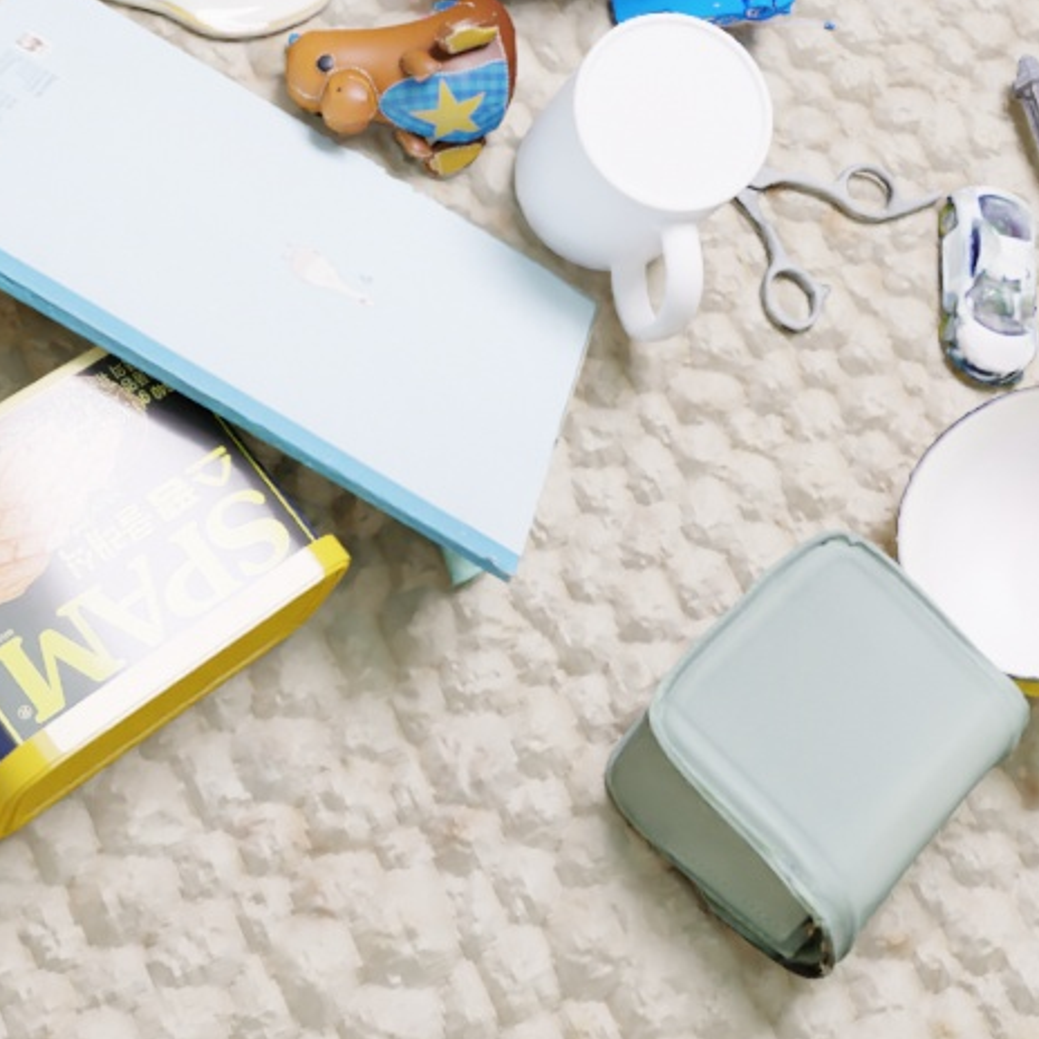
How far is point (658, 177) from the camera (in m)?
0.73
